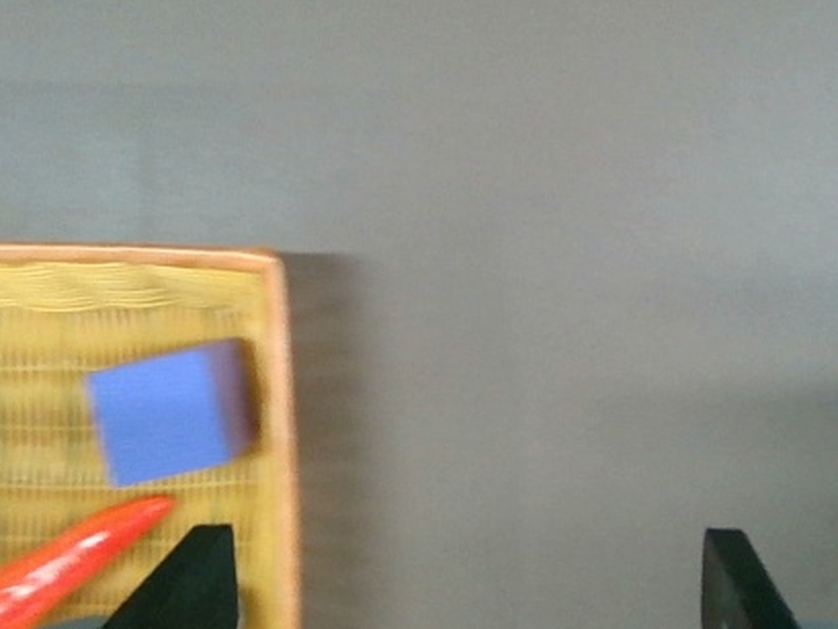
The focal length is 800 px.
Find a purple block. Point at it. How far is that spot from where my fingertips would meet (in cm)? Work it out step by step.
Where the fingertips would meet: pixel (468, 575), depth ≈ 16.4 cm
Purple block: pixel (169, 412), depth ≈ 40.0 cm
Ahead = object depth − fingertip depth = 40.0 − 16.4 = 23.6 cm
Right of the fingertips ≈ -16.7 cm
Down from the fingertips ≈ 0.7 cm
Distance = √(ahead² + right² + down²) = √(23.6² + (-16.7)² + 0.7²) = 28.9 cm
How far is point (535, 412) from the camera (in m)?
0.474
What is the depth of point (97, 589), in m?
0.461
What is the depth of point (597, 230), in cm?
47.2
